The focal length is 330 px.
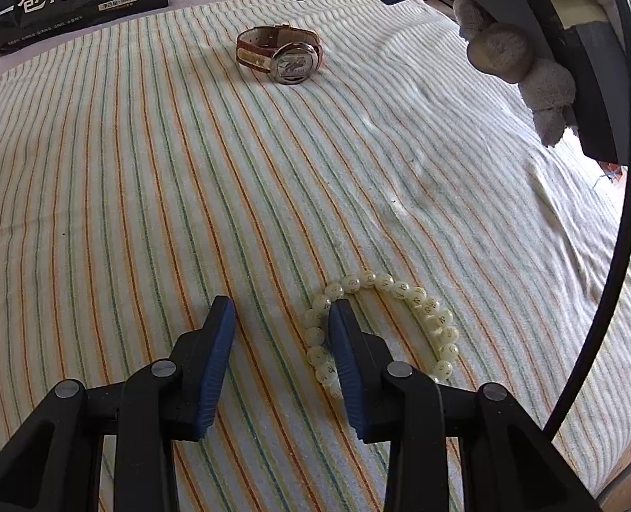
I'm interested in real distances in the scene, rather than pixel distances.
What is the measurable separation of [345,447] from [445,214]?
4.73 inches

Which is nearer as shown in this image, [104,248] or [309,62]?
[104,248]

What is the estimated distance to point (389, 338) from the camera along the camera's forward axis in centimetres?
12.5

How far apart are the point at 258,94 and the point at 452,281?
0.152 meters

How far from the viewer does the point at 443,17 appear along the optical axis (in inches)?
12.93

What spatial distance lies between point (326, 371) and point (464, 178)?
0.135 m

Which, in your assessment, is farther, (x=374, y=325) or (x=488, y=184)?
(x=488, y=184)

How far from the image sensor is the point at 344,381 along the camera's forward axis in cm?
9.2

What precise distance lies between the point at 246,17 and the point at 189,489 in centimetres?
33.8

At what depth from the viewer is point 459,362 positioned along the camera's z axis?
124 millimetres

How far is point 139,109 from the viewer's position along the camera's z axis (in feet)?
0.529

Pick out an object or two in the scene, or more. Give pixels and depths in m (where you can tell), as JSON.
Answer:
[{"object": "reddish-brown strap", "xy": [254, 58], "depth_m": 0.182}, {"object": "cream bead bracelet", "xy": [390, 321]}, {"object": "striped cloth", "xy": [119, 187], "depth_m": 0.135}]

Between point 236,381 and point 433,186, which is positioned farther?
point 433,186

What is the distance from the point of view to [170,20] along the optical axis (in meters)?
0.226

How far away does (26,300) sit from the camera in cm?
10.0

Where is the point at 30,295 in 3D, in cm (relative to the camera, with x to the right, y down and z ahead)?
(-12.2, 2.1, 10.2)

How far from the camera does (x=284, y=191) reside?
0.496 feet

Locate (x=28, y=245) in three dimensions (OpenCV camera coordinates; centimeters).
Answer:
(-13.4, -0.1, 11.1)
